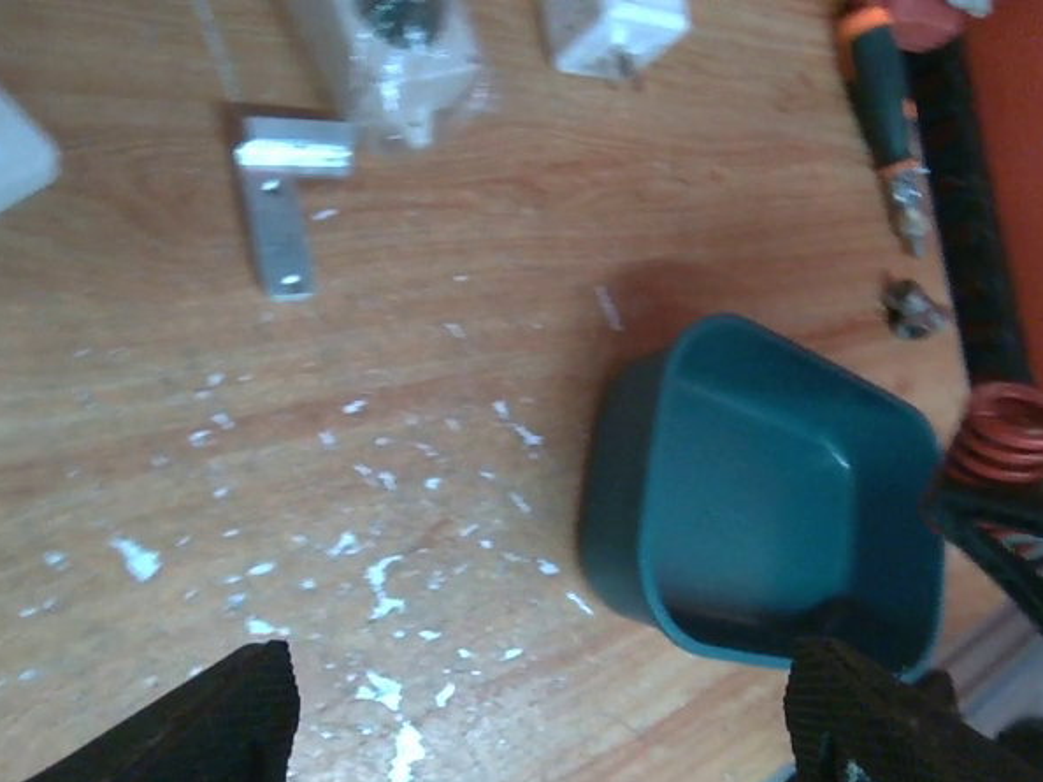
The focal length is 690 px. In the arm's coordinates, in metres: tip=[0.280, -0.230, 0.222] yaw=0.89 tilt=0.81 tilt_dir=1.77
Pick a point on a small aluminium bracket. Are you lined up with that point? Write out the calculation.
Small aluminium bracket: pixel (283, 150)
Spot straight below the gripper: (252, 583)
Offset right in the image ≈ -0.002 m
Offset up in the image ≈ 0.172 m
Image right, in the arm's axes = (cos(yaw), sin(yaw)) = (cos(0.89), sin(0.89)) = (0.629, 0.777)
Image up, in the arm's axes = (-sin(yaw), cos(yaw)) = (-0.777, 0.629)
Move = offset right × image right + offset up × image up = -0.002 × (0.629, 0.777) + 0.172 × (-0.777, 0.629) = (-0.135, 0.107) m
New position = tip + move = (0.280, -0.230) + (-0.135, 0.107) = (0.145, -0.123) m
Length of the move = √((-0.135)² + 0.107²) = 0.172 m
Lined up (within 0.02 m)? 0.172 ≥ 0.02, so no
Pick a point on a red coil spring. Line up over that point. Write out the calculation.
Red coil spring: pixel (1017, 431)
Spot straight below the gripper: (252, 583)
Offset right in the image ≈ 0.183 m
Offset up in the image ≈ 0.049 m
Image right, in the arm's axes = (cos(yaw), sin(yaw)) = (cos(0.89), sin(0.89)) = (0.629, 0.777)
Image up, in the arm's axes = (-sin(yaw), cos(yaw)) = (-0.777, 0.629)
Move = offset right × image right + offset up × image up = 0.183 × (0.629, 0.777) + 0.049 × (-0.777, 0.629) = (0.077, 0.173) m
New position = tip + move = (0.280, -0.230) + (0.077, 0.173) = (0.357, -0.057) m
Length of the move = √(0.077² + 0.173²) = 0.189 m
Lined up to begin with (within 0.02 m)? 0.189 ≥ 0.02, so no
